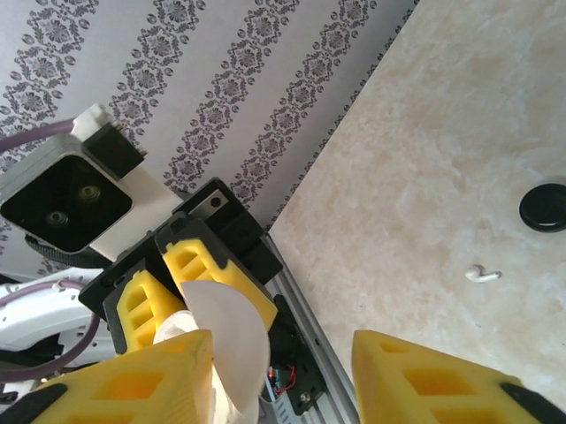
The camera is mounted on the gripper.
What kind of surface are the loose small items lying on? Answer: A beige, marble-patterned surface.
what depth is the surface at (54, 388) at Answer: approximately 2.5 inches
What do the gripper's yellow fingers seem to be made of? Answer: They seem to be made of plastic.
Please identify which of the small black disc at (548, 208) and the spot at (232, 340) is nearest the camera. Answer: the spot at (232, 340)
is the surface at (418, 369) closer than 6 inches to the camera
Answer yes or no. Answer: yes
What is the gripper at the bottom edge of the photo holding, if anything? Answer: Nothing that can be seen.
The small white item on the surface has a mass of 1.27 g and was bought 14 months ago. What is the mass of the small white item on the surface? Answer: 1.27 g
